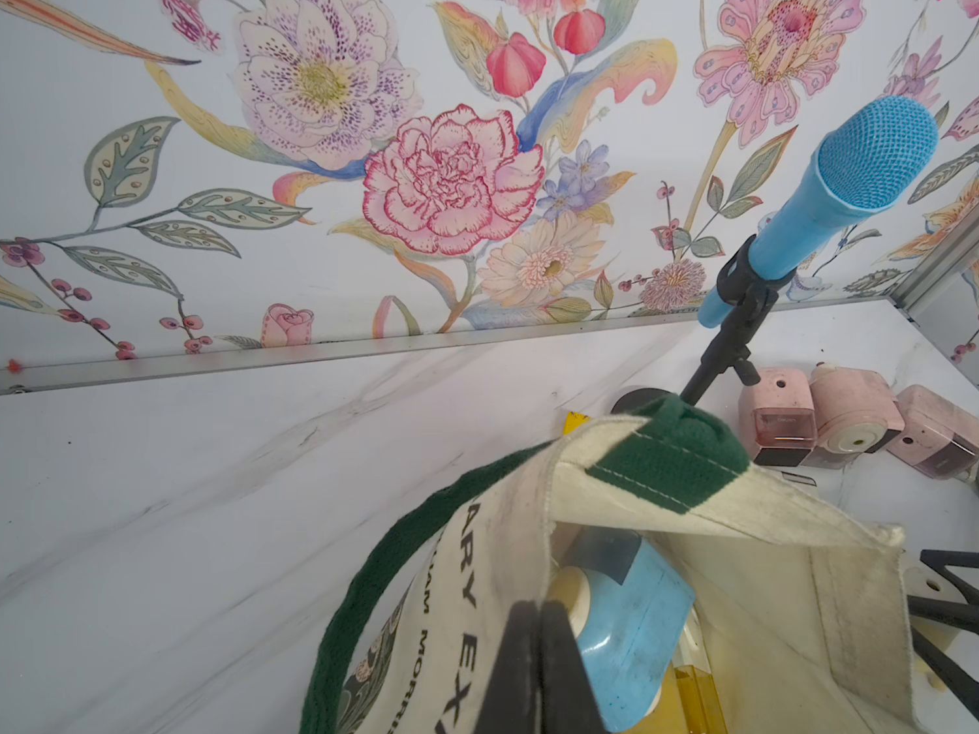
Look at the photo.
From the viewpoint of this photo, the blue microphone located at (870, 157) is 20.9 cm away.
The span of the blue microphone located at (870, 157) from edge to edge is 4.1 cm.
